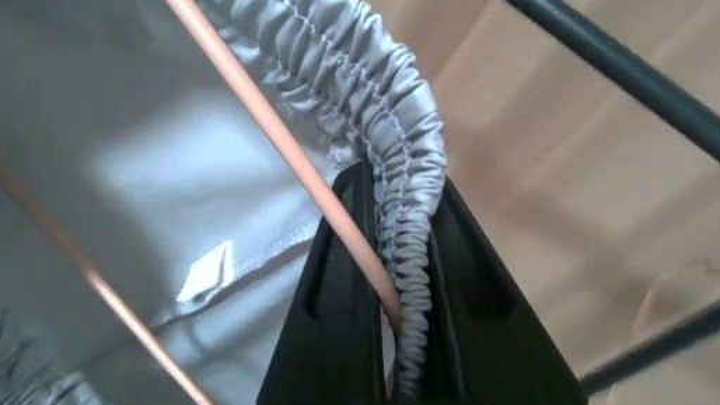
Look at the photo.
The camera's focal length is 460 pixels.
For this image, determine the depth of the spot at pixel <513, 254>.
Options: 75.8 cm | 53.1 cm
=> 75.8 cm
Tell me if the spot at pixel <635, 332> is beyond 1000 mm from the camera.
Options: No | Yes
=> No
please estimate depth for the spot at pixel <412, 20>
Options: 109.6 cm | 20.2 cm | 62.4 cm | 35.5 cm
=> 62.4 cm
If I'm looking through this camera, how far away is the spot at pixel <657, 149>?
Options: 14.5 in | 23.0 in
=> 23.0 in
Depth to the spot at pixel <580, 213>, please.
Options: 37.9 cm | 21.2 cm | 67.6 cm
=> 67.6 cm
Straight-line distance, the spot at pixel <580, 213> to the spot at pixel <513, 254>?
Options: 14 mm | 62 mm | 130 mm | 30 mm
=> 130 mm
